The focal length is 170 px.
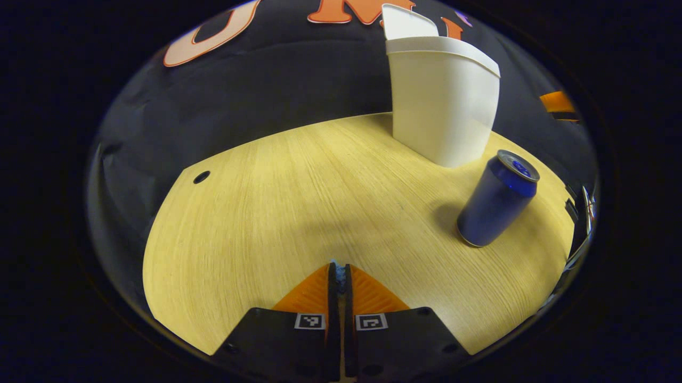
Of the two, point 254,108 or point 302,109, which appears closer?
point 254,108

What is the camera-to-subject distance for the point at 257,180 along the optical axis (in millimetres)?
250

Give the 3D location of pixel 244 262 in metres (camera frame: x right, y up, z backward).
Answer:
(-0.102, -0.082, -0.148)

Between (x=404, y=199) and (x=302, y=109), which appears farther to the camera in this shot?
(x=302, y=109)

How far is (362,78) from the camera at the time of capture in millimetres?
331

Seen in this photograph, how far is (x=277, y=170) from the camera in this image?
26.5cm

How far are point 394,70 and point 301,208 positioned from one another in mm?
290

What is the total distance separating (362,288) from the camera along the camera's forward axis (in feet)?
0.31

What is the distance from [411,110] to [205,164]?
0.48m

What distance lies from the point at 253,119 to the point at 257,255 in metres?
0.36

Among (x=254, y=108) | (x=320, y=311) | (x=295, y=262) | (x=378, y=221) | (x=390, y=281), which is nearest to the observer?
(x=320, y=311)

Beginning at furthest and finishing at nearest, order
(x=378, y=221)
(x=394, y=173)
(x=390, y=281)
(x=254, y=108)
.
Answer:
1. (x=254, y=108)
2. (x=394, y=173)
3. (x=378, y=221)
4. (x=390, y=281)

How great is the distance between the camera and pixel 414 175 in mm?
229

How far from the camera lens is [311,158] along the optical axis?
11.05 inches

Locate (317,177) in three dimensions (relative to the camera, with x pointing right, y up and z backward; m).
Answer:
(-0.032, 0.028, -0.241)

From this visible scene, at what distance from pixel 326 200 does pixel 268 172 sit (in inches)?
5.08

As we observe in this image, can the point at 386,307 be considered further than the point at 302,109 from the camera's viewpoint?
No

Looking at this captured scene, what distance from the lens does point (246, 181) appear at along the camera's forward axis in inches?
9.97

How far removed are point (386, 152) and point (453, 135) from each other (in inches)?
4.75

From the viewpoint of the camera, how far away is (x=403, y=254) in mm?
144

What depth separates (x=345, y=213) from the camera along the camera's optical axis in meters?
0.19

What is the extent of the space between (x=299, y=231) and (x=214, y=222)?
0.443 ft

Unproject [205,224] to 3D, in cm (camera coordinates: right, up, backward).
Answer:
(-19.8, -4.9, -18.9)
